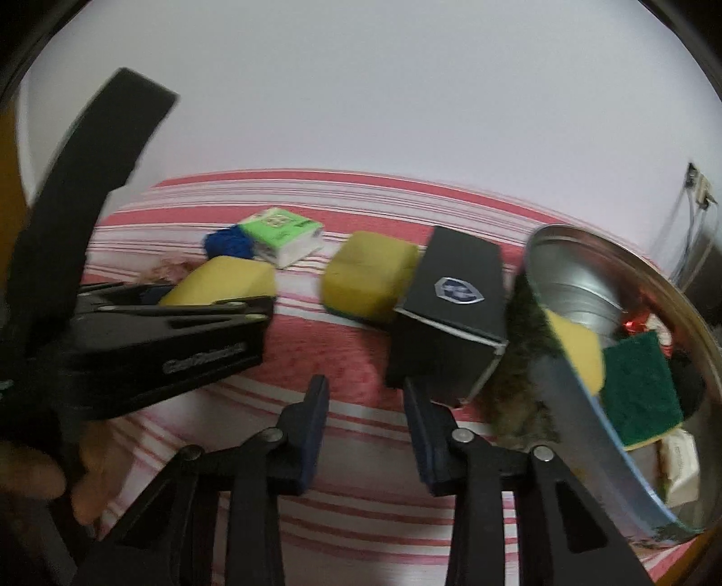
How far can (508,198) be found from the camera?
42.5 cm

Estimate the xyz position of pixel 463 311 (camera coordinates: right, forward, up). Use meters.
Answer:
(0.041, 0.109, -0.002)

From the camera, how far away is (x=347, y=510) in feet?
0.324

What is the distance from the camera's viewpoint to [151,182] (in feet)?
1.737

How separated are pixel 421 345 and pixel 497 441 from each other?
71 mm

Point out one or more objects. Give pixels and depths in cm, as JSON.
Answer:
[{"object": "black box", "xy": [456, 311], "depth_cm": 11.0}, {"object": "round metal tin", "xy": [582, 406], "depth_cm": 6.8}]

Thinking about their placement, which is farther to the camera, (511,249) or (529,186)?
(529,186)

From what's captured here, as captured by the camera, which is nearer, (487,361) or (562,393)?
(562,393)

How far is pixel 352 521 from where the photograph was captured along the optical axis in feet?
0.311

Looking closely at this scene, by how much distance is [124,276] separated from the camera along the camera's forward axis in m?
0.219

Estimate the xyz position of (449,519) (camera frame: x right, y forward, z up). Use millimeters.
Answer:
(39, 94, -96)

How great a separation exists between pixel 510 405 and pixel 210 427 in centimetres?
15.0

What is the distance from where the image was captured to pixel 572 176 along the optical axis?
0.386m

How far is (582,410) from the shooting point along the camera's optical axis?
0.068 m

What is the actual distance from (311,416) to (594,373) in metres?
0.143

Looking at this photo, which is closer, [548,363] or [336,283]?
[548,363]

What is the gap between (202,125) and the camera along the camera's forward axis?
1.411ft

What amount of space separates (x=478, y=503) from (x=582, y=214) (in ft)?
2.041
